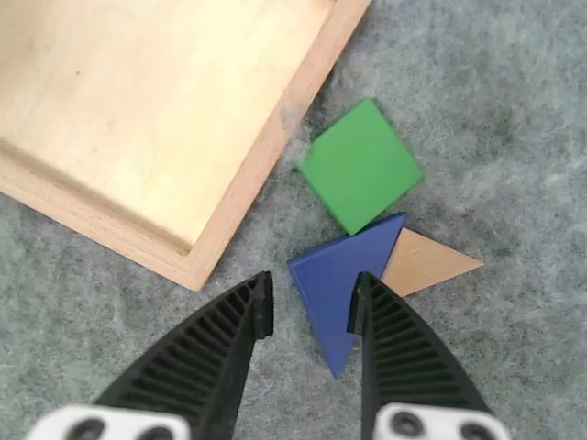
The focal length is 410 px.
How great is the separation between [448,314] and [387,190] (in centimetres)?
5.9

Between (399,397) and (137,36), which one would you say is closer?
(399,397)

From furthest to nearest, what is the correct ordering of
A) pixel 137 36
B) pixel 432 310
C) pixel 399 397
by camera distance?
pixel 432 310, pixel 137 36, pixel 399 397

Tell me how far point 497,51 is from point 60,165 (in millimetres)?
165

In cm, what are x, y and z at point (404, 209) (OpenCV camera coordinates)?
(4.0, -0.4, 16.0)

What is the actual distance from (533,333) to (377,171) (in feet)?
0.314

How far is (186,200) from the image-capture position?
151 millimetres

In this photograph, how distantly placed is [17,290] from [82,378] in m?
0.040

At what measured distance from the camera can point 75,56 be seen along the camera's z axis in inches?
5.68

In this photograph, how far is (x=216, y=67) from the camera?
149 mm

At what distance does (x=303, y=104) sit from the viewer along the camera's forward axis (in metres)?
0.149

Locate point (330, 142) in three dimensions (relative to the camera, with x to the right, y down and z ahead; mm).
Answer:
(10, -28, 150)

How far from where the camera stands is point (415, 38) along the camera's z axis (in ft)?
0.500

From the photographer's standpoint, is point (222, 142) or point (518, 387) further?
point (518, 387)

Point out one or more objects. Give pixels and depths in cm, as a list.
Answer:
- tan triangle (431, 262): 15.7 cm
- dark blue triangle (335, 261): 15.3 cm
- green square (359, 165): 15.1 cm

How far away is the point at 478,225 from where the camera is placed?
0.538 feet

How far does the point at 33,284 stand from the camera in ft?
0.496

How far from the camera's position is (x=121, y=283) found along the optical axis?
0.503ft
